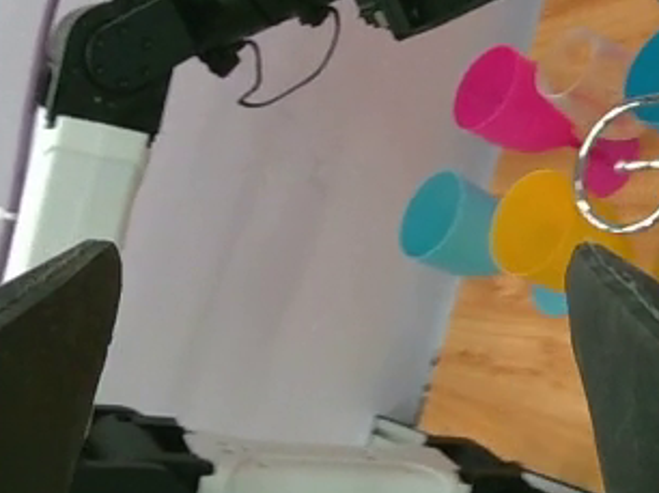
Input: Compare the depth of the surface at (x=285, y=59) and the surface at (x=461, y=216); which is closer to the camera? Tell me briefly.
Output: The surface at (x=461, y=216), by the look of it.
Input: Depth order question: does the surface at (x=492, y=291) come after the surface at (x=498, y=125) going away from the camera? True or false?
Output: true
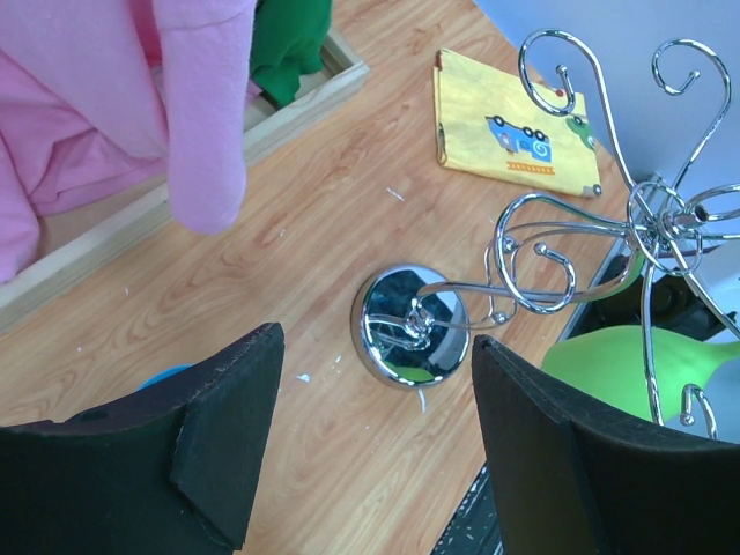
Input: Compare the depth of the surface at (x=168, y=490) and the surface at (x=352, y=131); which is closer to the camera? Tell me briefly.
Output: The surface at (x=168, y=490), by the look of it.
Input: Depth order question: does the surface at (x=502, y=134) come after the surface at (x=49, y=201) going away from the camera? True or false?
Output: true
